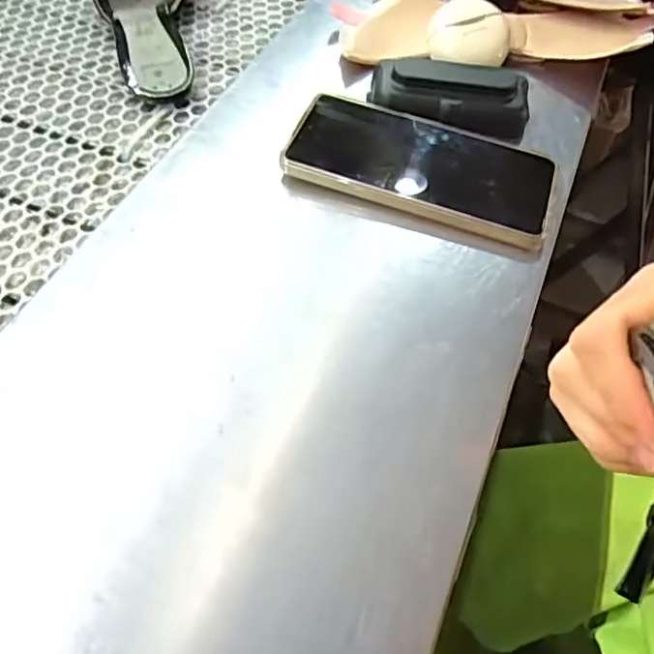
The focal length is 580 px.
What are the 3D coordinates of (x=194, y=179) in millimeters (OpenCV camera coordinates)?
(-85, -95, 374)

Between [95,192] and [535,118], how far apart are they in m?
0.31

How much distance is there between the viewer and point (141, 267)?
14.59 inches

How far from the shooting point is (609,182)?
129.5 centimetres

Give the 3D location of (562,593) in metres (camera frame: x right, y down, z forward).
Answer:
(0.162, 0.184, 0.399)

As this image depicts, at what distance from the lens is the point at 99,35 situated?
1.580 feet

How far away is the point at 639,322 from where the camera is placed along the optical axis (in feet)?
0.68

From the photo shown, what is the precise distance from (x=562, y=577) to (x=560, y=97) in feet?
1.12

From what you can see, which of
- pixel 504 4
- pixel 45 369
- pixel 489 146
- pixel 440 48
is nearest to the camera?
pixel 45 369

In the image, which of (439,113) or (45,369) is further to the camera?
(439,113)

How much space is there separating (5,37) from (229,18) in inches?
7.29

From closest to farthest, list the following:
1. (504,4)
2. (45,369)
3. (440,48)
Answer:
(45,369) → (440,48) → (504,4)

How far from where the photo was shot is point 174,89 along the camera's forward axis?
43.0cm

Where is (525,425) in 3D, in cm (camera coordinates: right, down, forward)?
(16.4, 8.1, 47.8)

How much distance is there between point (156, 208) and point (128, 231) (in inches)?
0.91

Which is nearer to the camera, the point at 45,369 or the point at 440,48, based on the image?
the point at 45,369

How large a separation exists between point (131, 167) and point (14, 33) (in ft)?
0.66

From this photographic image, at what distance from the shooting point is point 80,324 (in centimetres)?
35.2

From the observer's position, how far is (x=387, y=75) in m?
0.39

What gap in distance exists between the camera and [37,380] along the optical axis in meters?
0.34

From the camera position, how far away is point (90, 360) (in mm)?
357

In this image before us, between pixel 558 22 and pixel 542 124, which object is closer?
pixel 542 124

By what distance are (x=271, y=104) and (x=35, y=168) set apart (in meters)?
0.17
